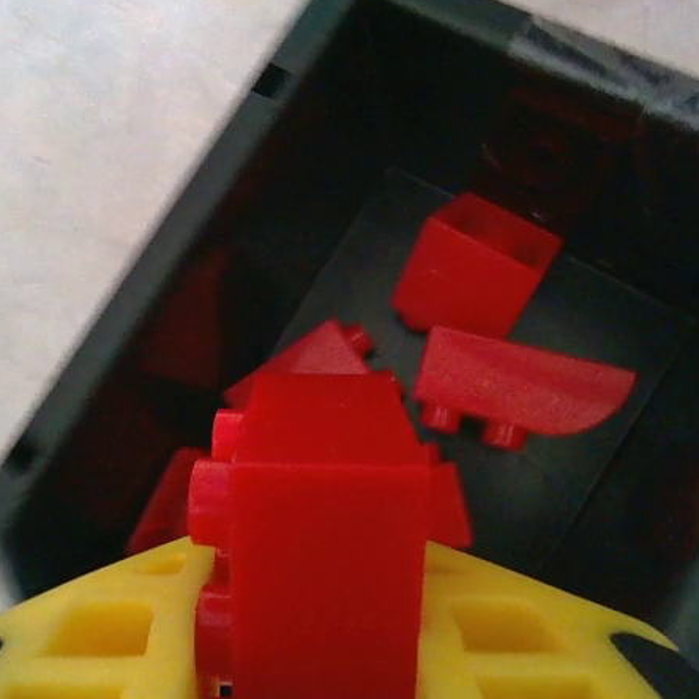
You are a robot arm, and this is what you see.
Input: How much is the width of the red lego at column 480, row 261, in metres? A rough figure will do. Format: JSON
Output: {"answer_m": 0.03}
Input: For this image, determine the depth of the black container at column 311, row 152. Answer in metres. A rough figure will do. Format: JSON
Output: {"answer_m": 0.15}
